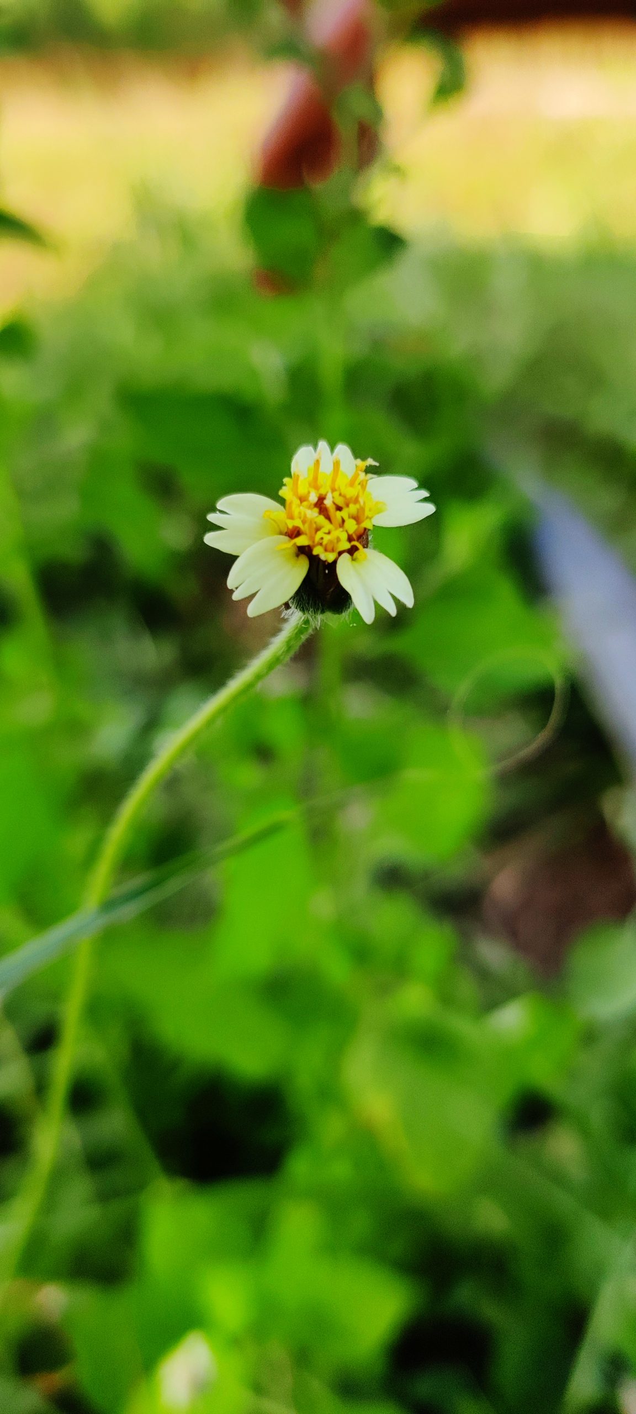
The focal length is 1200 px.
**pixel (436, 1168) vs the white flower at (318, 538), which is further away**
Pixel (436, 1168).

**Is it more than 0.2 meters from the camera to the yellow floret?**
No.

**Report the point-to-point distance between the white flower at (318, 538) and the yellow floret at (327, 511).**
~0.003 meters.

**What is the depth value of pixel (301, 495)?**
~0.079 meters.

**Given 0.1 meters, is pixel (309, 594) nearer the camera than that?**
Yes.

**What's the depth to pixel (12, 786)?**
~0.114 meters.

